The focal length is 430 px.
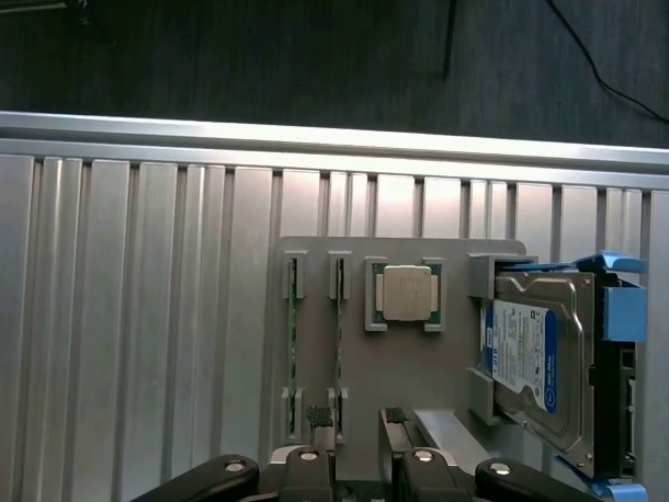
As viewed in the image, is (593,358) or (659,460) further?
(659,460)

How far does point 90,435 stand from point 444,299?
0.309 m

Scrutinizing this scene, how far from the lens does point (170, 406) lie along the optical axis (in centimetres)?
35.1

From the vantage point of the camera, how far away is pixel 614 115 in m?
1.286

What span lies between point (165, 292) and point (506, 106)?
1.204 metres

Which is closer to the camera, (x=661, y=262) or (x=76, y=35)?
(x=661, y=262)

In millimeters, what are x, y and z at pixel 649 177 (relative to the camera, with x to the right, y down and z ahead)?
(276, -65, 374)

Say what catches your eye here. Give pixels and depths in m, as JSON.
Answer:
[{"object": "gray holder tray", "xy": [359, 365], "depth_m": 0.349}, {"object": "tabletop", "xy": [129, 321], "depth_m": 0.354}]

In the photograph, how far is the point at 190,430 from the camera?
1.150 feet

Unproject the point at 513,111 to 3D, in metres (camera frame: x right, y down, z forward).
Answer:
(0.527, -0.410, 1.266)

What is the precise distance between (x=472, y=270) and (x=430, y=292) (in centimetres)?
4.2

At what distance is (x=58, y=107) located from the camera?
1203mm

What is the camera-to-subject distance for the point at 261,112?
1.226 m

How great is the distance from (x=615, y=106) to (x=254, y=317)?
1.391 metres

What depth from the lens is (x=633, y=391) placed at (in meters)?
0.209

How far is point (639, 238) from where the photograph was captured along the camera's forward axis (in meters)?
0.373

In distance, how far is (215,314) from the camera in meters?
0.356

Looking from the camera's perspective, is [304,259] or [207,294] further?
[207,294]
